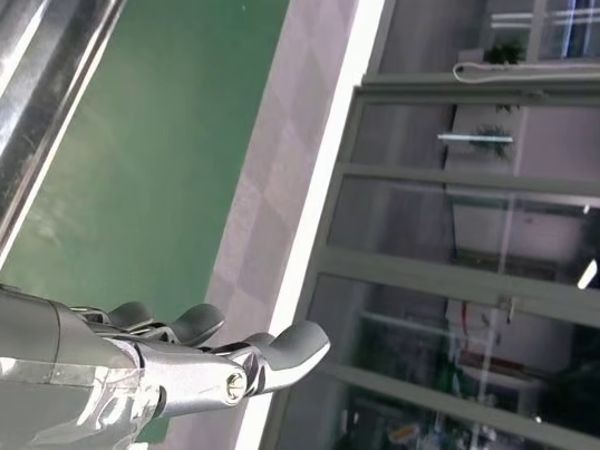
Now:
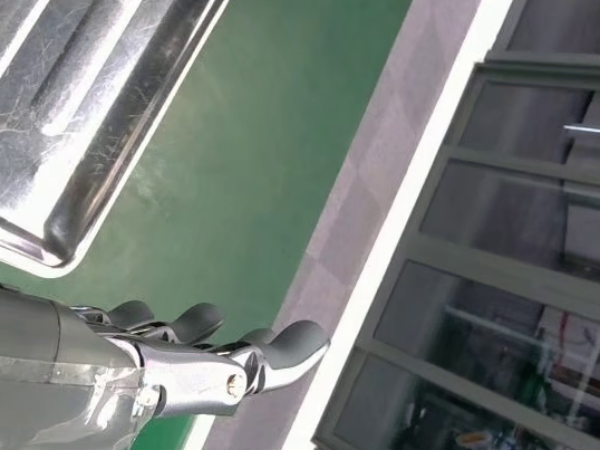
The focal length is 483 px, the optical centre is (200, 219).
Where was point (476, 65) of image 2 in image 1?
[355, 88]
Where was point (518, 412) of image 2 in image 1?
[438, 400]
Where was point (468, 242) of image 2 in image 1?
[372, 249]
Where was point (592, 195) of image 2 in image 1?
[468, 195]
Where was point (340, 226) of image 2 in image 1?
[256, 248]
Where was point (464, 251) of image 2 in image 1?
[370, 258]
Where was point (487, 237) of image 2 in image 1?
[388, 242]
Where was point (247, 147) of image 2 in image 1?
[143, 182]
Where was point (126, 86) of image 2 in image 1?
[14, 135]
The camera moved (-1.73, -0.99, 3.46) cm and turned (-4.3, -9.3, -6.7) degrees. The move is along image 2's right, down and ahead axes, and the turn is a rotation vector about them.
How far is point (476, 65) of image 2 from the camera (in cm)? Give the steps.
Match in image 1: (355, 88)
Lens distortion: small
With the camera's turn undone = (355, 88) rotated by (4.3, 9.3, 6.7) degrees = (470, 63)
Parallax in x = 470 - 476 = -6 px, too small to triangulate
Depth by eye ~ 262.5 cm
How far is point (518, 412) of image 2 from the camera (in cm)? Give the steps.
Match in image 1: (438, 400)
Lens distortion: small
With the camera's turn undone = (438, 400) rotated by (4.3, 9.3, 6.7) degrees = (513, 408)
Parallax in x = 513 - 518 = -5 px, too small to triangulate
Depth by eye ~ 215.9 cm
